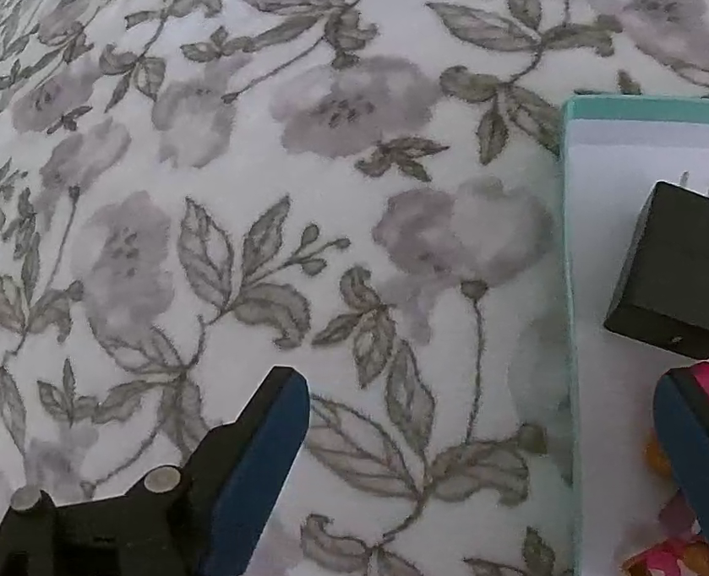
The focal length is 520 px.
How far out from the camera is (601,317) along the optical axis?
0.169 metres

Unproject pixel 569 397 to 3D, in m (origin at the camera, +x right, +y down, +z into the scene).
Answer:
(0.073, 0.039, 0.167)

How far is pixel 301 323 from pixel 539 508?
4.33 inches

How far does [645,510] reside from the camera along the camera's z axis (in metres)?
0.146

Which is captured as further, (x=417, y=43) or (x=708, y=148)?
(x=417, y=43)

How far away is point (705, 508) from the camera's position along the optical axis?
0.071 m

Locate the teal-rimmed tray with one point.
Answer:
(569,249)

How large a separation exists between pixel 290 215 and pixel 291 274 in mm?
26

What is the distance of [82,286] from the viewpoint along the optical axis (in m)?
0.232

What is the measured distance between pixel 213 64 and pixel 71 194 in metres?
0.105

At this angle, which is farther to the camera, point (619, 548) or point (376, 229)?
point (376, 229)

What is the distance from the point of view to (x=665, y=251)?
144 millimetres

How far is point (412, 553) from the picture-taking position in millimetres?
166

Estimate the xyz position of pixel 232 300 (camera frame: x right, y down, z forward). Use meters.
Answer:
(-0.050, 0.006, 0.210)

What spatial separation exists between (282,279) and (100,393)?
10.2 centimetres

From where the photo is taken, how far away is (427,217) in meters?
0.200

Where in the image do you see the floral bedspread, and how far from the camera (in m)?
(185, 165), 0.237 m

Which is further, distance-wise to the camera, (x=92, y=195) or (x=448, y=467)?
(x=92, y=195)

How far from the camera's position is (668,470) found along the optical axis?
143 mm
